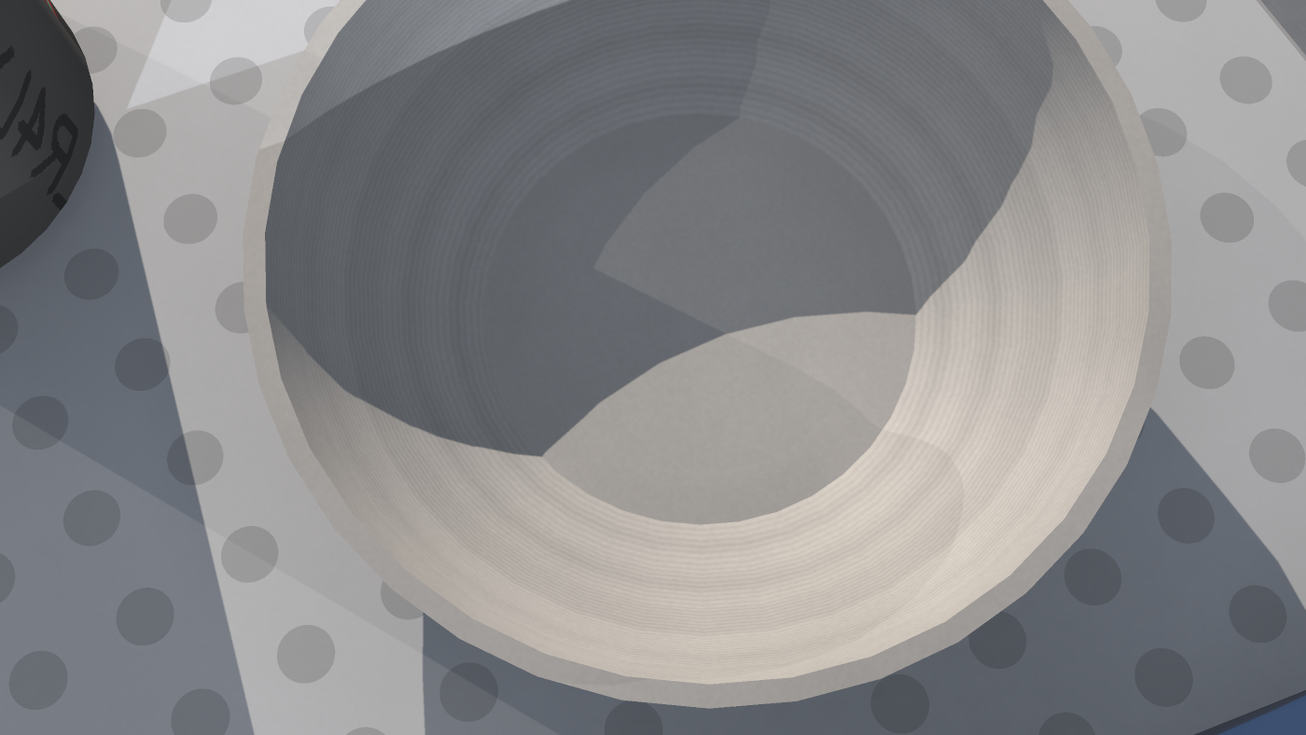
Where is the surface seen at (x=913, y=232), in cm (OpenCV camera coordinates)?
(4.1, -2.1, 25.7)

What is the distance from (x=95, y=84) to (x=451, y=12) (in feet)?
0.22

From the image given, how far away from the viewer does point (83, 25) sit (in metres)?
0.27

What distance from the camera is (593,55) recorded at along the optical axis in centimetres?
25.9

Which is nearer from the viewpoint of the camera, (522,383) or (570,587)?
(570,587)

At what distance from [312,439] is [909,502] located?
0.283 ft

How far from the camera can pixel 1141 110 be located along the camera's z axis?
269mm

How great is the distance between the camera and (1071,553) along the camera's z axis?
248mm

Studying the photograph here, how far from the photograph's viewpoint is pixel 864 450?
0.25 meters

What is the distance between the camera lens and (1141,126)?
22.8cm

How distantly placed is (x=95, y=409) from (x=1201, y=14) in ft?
0.63

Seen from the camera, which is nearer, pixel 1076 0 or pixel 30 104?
pixel 30 104

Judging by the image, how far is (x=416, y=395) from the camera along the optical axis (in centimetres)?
24.1

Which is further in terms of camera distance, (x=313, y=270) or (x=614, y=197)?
(x=614, y=197)

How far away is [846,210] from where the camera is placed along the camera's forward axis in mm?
260

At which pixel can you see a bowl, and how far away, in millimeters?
(707, 322), 254 millimeters

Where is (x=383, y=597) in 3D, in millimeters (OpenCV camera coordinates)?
(-41, 35, 246)

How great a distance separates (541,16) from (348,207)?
0.143 feet
